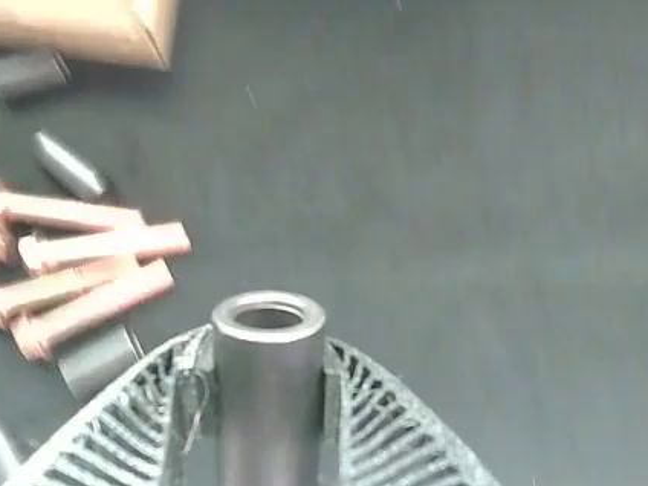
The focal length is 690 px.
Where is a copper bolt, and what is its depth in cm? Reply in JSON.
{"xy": [35, 335], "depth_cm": 31.5}
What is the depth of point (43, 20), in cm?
31.7
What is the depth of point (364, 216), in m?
0.342
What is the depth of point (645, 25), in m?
0.351
